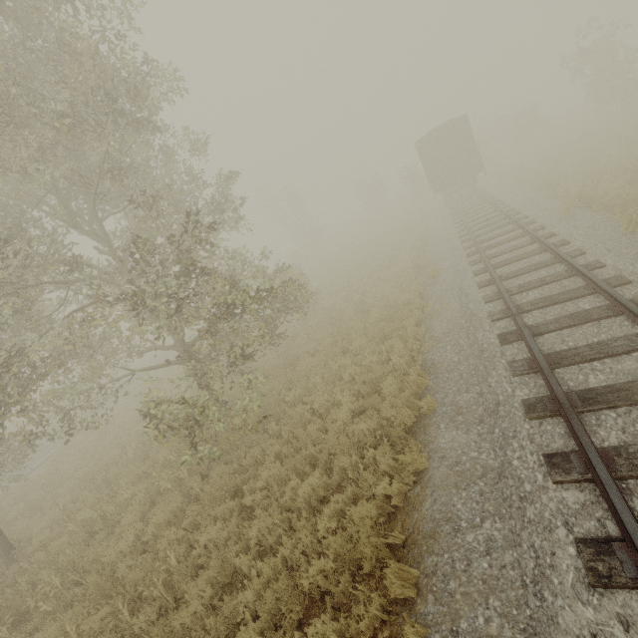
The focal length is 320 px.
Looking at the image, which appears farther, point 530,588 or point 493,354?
point 493,354

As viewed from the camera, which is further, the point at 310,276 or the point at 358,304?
the point at 310,276

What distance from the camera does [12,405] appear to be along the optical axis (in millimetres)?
6832

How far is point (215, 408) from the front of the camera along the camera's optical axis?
657 centimetres

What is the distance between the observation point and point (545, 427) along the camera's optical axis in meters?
4.39

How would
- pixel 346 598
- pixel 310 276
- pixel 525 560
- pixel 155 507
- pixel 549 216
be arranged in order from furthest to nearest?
1. pixel 310 276
2. pixel 549 216
3. pixel 155 507
4. pixel 346 598
5. pixel 525 560

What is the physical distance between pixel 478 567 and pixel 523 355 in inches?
145

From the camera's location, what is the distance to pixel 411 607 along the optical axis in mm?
3693

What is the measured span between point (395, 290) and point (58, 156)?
11.3m

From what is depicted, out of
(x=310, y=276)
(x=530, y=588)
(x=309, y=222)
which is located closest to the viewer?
(x=530, y=588)

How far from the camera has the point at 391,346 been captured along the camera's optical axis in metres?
9.21

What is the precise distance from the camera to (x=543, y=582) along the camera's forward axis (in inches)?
120

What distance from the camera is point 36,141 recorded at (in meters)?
6.08

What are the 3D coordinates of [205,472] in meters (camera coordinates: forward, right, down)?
(8.66, -3.07, 4.15)

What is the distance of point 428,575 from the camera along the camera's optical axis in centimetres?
372

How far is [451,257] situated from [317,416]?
8613 millimetres

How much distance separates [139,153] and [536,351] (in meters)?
11.4

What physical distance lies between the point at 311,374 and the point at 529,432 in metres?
6.35

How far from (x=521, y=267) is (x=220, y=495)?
9549 mm

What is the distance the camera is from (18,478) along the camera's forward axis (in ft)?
36.9

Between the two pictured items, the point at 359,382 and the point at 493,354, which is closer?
the point at 493,354

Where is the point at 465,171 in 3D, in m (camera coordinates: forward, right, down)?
(21.42, 9.81, -9.87)
